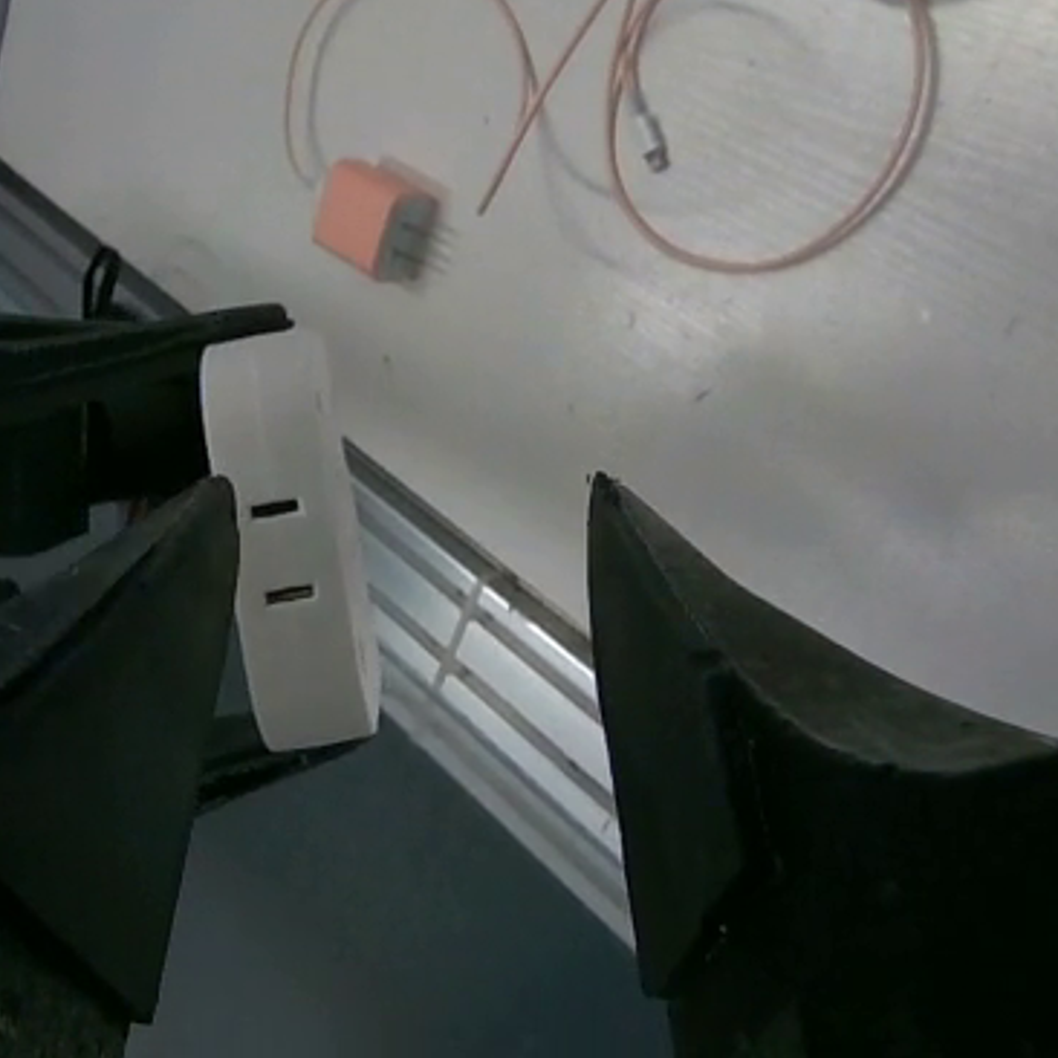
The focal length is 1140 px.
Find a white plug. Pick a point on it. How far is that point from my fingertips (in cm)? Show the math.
Where the fingertips would meet: pixel (406, 502), depth ≈ 14.9 cm
White plug: pixel (273, 437), depth ≈ 16.5 cm
Ahead = object depth - fingertip depth = 16.5 - 14.9 = 1.6 cm
Right of the fingertips ≈ -2.0 cm
Down from the fingertips ≈ -0.7 cm
Straight-line distance = sqrt(ahead^2 + right^2 + down^2) = sqrt(1.6^2 + (-2.0)^2 + (-0.7)^2) = 2.7 cm
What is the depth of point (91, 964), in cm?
9.0
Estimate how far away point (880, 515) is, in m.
0.37
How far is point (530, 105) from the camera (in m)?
0.46
